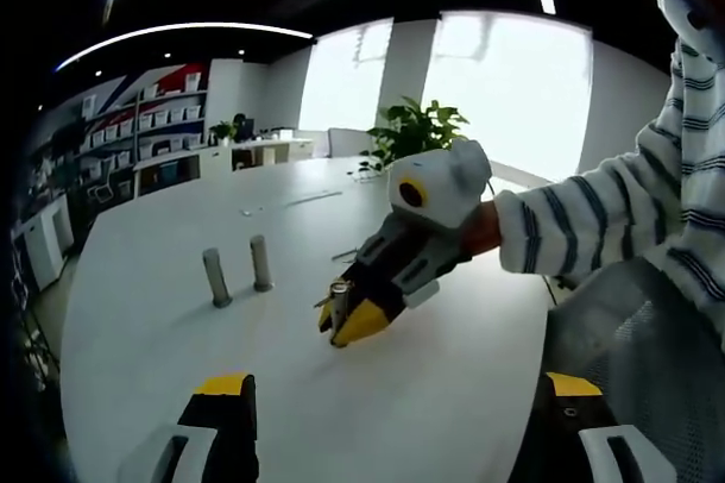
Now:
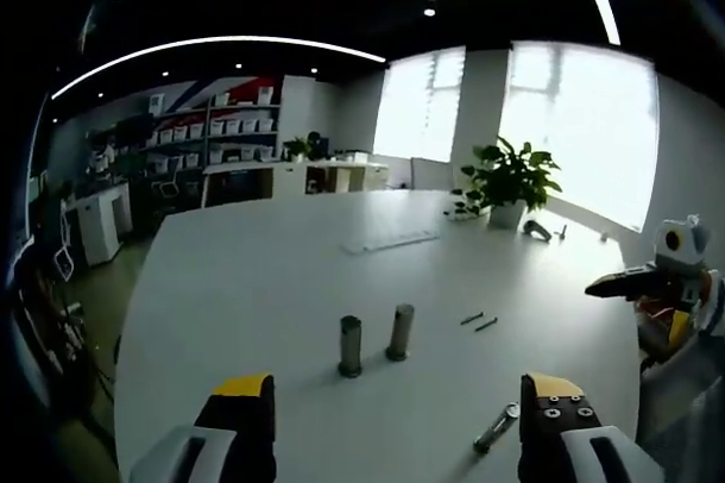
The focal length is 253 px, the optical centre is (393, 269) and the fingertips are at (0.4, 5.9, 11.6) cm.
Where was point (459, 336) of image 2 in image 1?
[327, 268]
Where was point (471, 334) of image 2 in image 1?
[337, 266]
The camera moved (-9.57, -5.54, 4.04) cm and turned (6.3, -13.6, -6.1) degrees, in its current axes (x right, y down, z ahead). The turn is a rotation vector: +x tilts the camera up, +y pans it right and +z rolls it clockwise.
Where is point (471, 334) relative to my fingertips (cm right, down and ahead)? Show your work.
Match in image 1: (337, 266)
Lens distortion: too large to triangulate
Depth by eye ≈ 32.3 cm
Right of the camera ≈ 10.5 cm
Down from the camera ≈ 8.9 cm
Offset = (right, down, depth) − fingertips = (10.5, 8.9, 32.3) − (0.4, 5.9, 11.6) = (10.1, 3.0, 20.7) cm
Would the fingertips close on that exact spot? no
